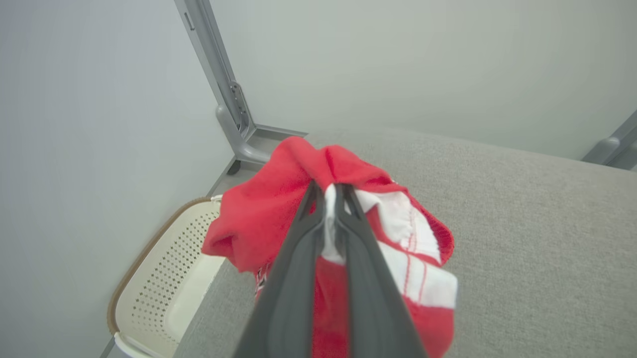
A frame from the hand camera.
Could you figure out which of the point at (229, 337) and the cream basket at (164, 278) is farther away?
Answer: The cream basket at (164, 278).
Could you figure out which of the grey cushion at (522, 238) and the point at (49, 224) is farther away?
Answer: The point at (49, 224).
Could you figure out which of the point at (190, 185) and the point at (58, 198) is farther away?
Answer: The point at (190, 185).
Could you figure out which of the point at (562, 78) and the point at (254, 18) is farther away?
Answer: The point at (254, 18).
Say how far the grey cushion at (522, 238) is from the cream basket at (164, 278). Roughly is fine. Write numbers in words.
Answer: Fifty-eight centimetres.
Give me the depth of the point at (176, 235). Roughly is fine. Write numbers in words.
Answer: Fifty centimetres.
